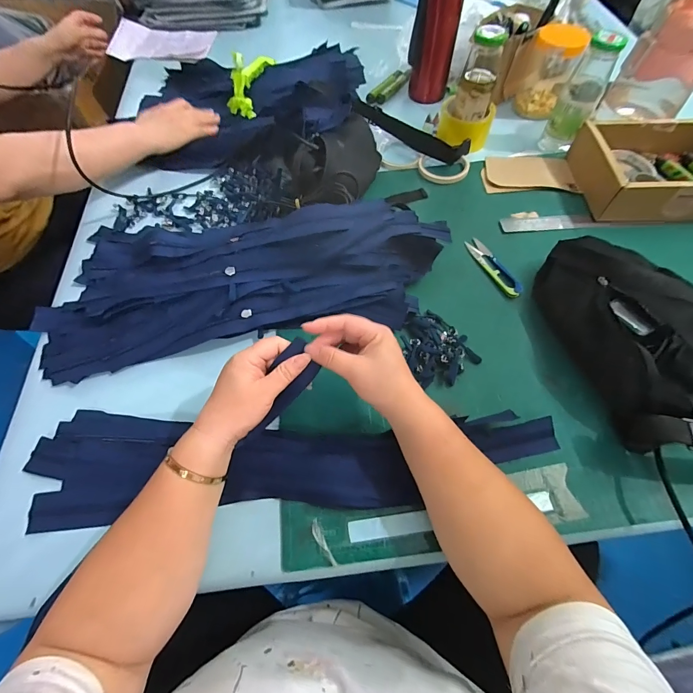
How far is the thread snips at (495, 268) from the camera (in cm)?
51.7
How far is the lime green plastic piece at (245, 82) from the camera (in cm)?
69.4
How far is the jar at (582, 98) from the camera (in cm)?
58.4
